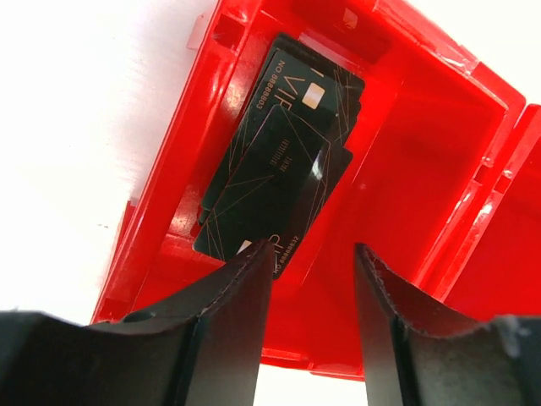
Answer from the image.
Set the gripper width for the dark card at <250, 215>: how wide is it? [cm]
3.7 centimetres
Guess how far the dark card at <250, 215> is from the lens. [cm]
19.4 centimetres
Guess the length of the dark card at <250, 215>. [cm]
8.4 centimetres
